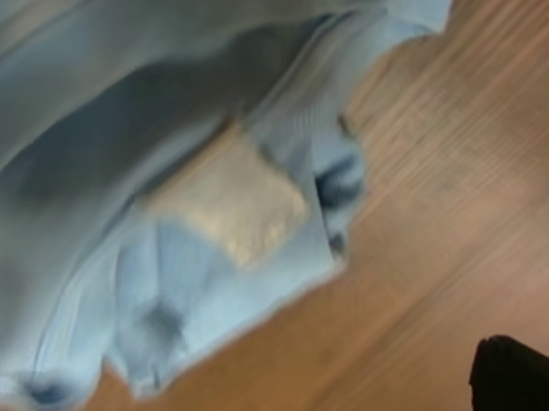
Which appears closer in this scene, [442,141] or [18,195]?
[18,195]

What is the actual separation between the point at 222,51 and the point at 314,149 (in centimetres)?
4.6

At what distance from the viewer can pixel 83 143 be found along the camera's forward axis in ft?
0.53

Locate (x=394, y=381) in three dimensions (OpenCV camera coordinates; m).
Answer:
(0.059, 0.088, 0.268)

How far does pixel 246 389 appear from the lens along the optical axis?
25.6 centimetres

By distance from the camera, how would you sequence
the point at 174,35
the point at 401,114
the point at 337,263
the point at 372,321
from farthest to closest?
1. the point at 372,321
2. the point at 337,263
3. the point at 401,114
4. the point at 174,35

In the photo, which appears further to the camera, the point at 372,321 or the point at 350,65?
the point at 372,321

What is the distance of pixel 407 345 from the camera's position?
0.25m

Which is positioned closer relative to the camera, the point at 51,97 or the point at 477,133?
the point at 51,97

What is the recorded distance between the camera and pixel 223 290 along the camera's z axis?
203 mm

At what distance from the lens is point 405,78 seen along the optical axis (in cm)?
16.9

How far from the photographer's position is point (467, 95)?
177mm

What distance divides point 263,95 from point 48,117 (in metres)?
0.07

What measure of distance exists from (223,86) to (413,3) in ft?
0.20

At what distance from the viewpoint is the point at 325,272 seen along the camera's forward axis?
21.3 cm

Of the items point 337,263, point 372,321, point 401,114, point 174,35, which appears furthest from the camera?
point 372,321

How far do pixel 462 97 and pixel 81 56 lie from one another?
125mm

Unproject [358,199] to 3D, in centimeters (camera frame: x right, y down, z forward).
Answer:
(3.1, -0.2, 19.6)

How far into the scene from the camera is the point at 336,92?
0.17 m

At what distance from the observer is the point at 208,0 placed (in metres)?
0.14

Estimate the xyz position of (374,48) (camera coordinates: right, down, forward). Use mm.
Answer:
(31, -49, 160)

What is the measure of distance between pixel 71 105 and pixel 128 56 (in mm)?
24

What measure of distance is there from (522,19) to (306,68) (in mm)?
70
